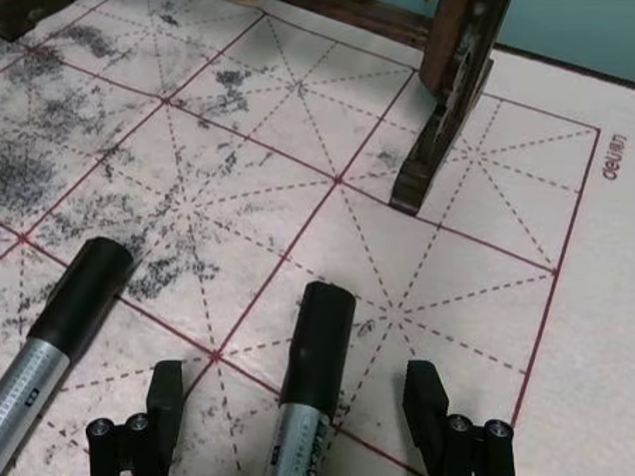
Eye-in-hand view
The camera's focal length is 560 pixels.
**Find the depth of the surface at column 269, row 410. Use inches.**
approximately 7.6 inches

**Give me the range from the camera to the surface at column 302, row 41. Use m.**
approximately 0.317 meters

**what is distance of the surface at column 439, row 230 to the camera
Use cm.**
approximately 24.2 centimeters

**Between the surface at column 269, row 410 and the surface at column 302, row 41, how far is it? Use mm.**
approximately 214 millimeters

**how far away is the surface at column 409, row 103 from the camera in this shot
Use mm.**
approximately 290 millimeters

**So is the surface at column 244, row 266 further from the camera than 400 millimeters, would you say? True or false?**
false

